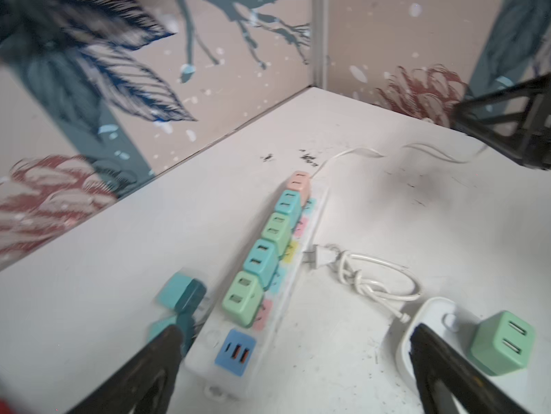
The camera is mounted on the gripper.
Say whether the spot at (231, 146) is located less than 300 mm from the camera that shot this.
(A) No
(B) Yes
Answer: (A)
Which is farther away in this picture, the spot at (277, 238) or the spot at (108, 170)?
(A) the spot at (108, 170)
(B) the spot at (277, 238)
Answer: (A)
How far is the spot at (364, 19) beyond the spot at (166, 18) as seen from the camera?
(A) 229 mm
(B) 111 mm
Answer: (B)
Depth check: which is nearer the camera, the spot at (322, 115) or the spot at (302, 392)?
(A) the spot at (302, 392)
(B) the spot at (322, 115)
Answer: (A)
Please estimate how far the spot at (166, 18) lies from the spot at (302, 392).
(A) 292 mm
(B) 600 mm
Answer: (B)
